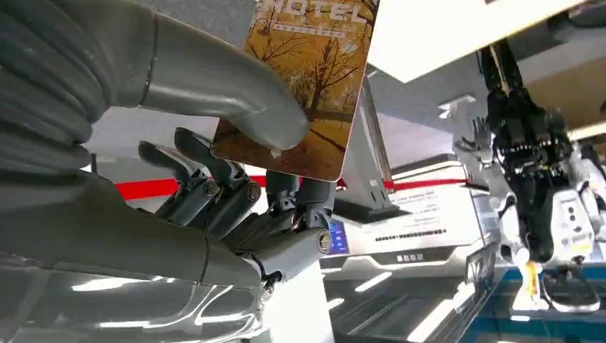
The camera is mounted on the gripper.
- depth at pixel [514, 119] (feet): 5.8
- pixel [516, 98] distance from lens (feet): 5.9
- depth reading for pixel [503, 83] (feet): 6.1
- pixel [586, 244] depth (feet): 5.3
